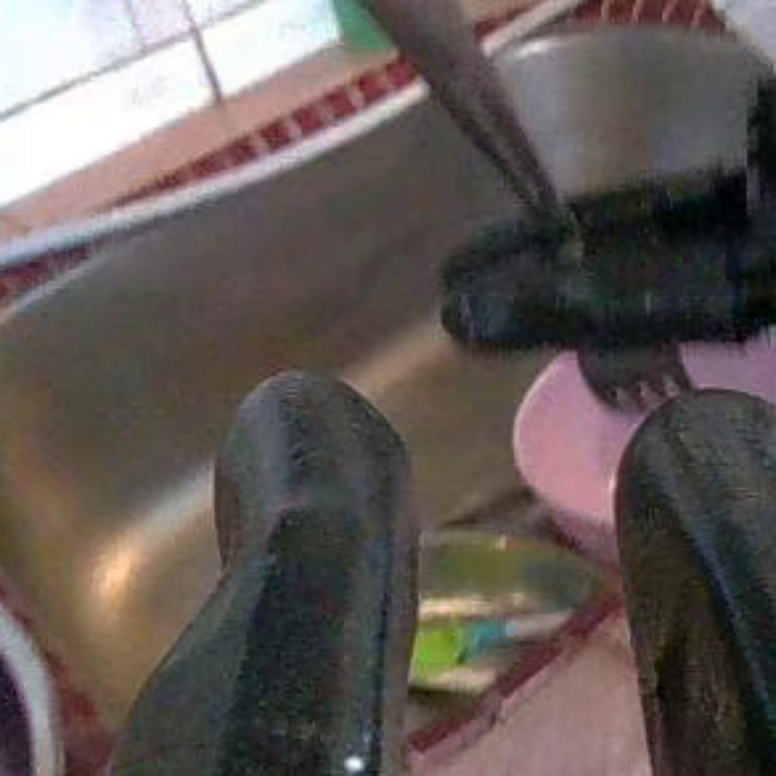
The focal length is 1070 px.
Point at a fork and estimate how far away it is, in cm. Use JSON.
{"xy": [631, 382], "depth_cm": 25.1}
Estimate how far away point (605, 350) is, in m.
0.24
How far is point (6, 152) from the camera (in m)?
0.51
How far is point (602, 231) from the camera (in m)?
0.24
